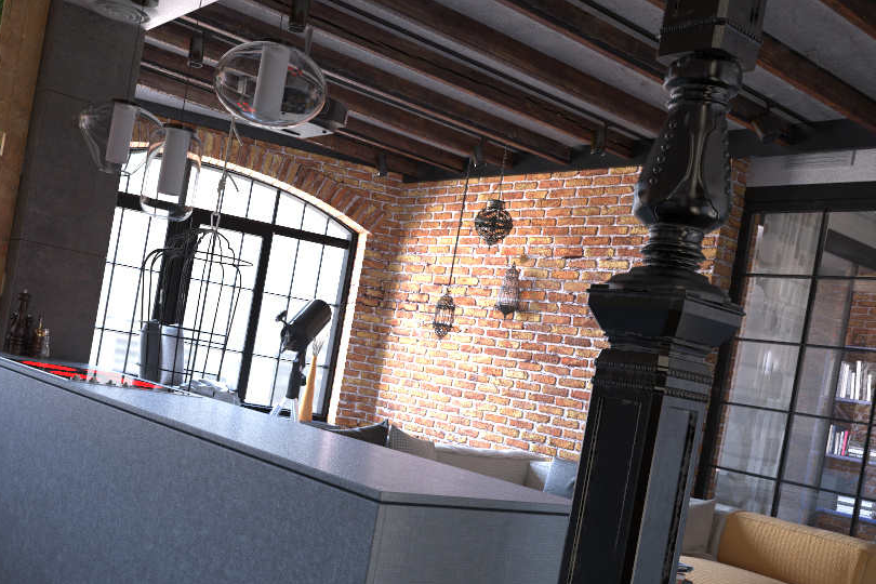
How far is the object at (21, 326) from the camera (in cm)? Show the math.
Opposite edges: (23, 290), (17, 355)
Actual size: about 27.9 cm
Apparent size = sqrt((23 - 17)^2 + (355 - 290)^2) = 65 px
Focal length: about 960 px
Distance from the camera = focal length * actual size / apparent size = 960 * 27.9 / 65 = 412.1 cm
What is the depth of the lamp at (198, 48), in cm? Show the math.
Opposite edges: (200, 31), (194, 68)
Actual size: about 20.7 cm
Apparent size = sqrt((200 - 194)^2 + (68 - 31)^2) = 37 px
Distance from the camera = focal length * actual size / apparent size = 960 * 20.7 / 37 = 537.1 cm
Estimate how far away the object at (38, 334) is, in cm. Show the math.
Opposite edges: (43, 316), (32, 356)
Actual size: about 18.1 cm
Apparent size = sqrt((43 - 32)^2 + (356 - 316)^2) = 41 px
Distance from the camera = focal length * actual size / apparent size = 960 * 18.1 / 41 = 423.8 cm
